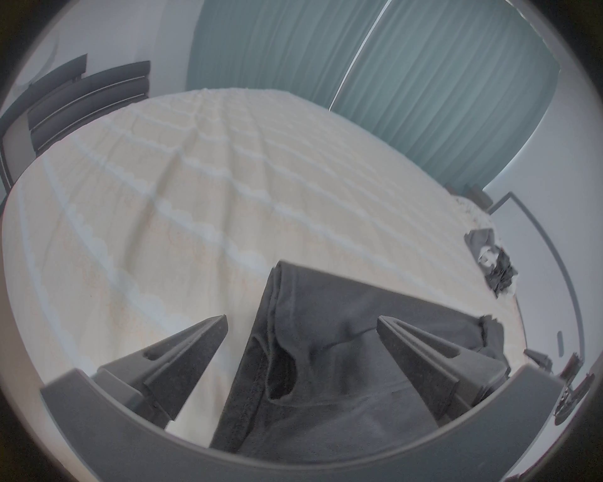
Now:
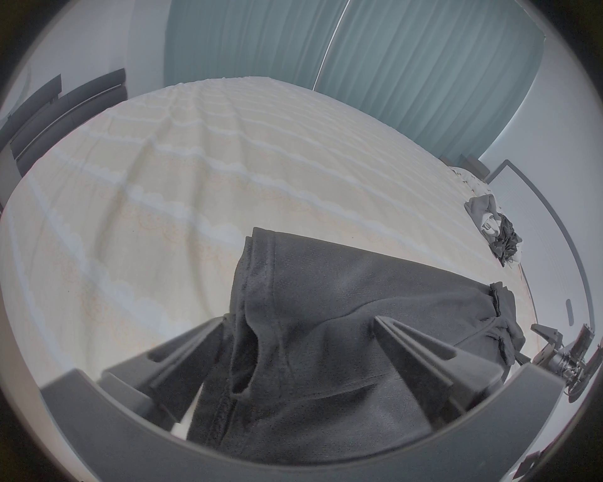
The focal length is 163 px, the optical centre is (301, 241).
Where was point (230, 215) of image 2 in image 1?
[256, 243]
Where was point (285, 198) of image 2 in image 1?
[303, 229]
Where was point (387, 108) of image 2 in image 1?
[399, 133]
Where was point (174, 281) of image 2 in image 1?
[205, 300]
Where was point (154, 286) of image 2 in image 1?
[186, 302]
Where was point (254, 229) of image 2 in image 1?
[280, 262]
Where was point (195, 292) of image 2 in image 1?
[224, 311]
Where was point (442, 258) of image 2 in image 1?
[437, 291]
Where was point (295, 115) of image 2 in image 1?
[314, 140]
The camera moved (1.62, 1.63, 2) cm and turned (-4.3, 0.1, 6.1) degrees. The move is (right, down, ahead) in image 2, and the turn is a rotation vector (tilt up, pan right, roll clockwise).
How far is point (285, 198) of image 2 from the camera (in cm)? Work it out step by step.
In image 1: (303, 229)
Lens distortion: small
With the camera's turn undone = (303, 229) rotated by (4.3, -0.1, -6.1) degrees = (301, 217)
Shift in y = 217 − 198 = 19 px
Pixels from centre = 217 − 241 = -24 px
Depth = (focal length × move down − pixels from centre × move ahead) / shift = (163 × 1.63 − (-24) × 2) / 19 = (265.69 − (-48)) / 19 = 313.69 / 19 = 16.5 cm
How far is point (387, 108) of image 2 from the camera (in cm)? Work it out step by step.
In image 1: (399, 133)
Lens distortion: too large to triangulate
Estimated depth ≈ 101.5 cm
